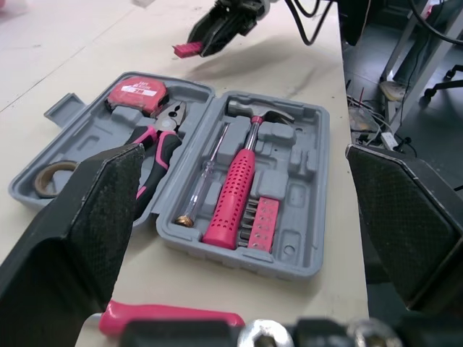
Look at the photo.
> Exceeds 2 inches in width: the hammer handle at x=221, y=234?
nope
